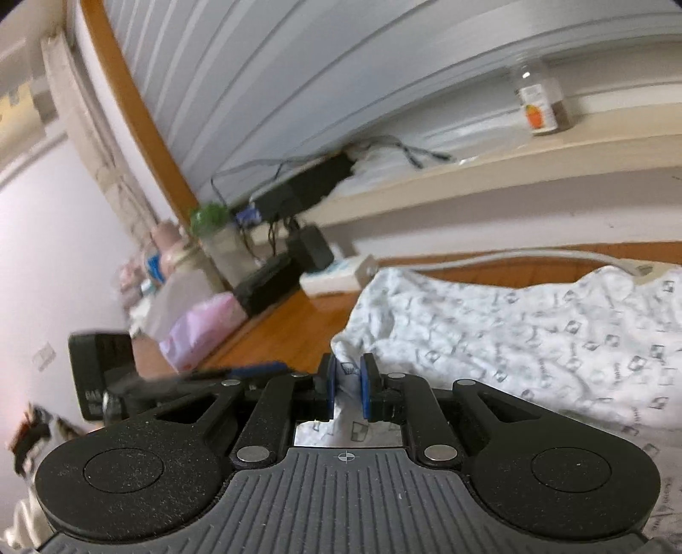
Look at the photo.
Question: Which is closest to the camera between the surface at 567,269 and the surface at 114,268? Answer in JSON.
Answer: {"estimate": "surface at 567,269"}

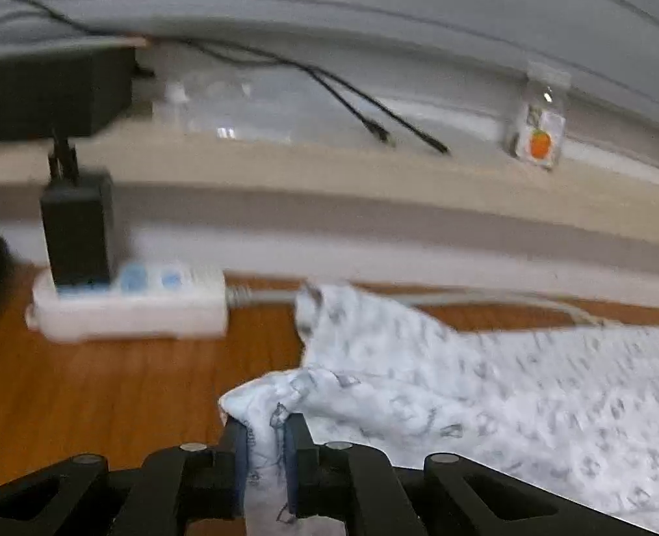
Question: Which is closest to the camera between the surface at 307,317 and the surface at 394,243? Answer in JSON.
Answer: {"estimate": "surface at 307,317"}

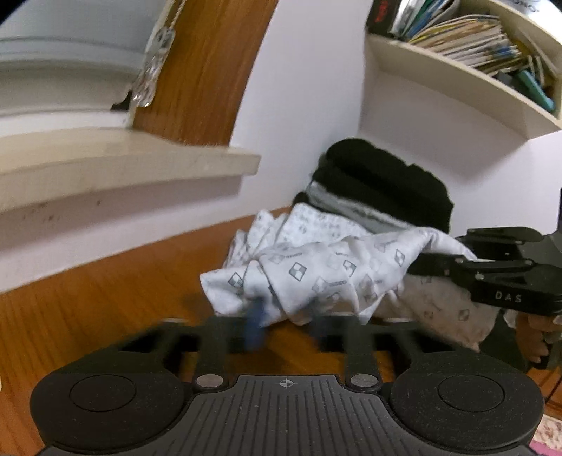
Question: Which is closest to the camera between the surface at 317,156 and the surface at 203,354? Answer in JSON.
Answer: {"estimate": "surface at 203,354"}

